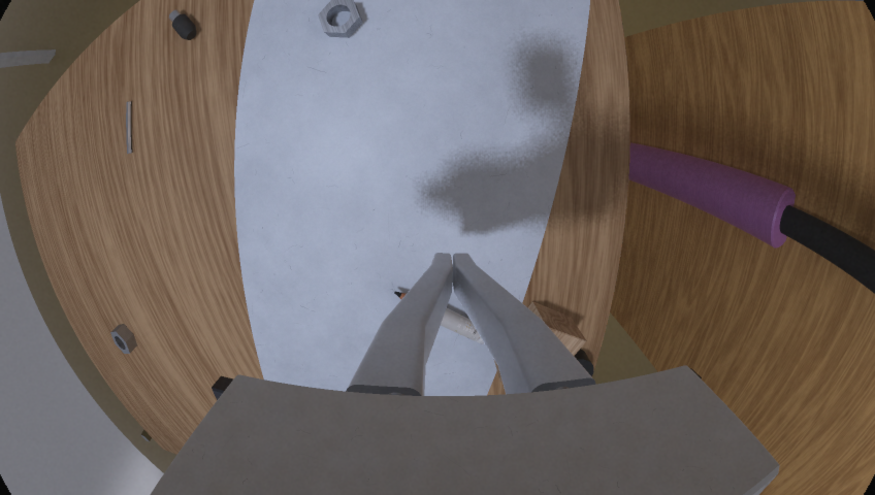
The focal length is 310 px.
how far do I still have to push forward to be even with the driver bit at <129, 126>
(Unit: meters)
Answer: approximately 0.04 meters
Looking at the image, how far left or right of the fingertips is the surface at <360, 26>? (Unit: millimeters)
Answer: 61 millimeters to the left
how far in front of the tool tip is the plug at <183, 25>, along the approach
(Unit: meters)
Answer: approximately 0.02 meters
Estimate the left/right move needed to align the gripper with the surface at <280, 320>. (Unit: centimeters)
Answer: 16 centimeters to the left
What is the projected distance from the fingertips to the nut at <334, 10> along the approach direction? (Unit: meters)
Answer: approximately 0.04 meters
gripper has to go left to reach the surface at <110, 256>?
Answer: yes
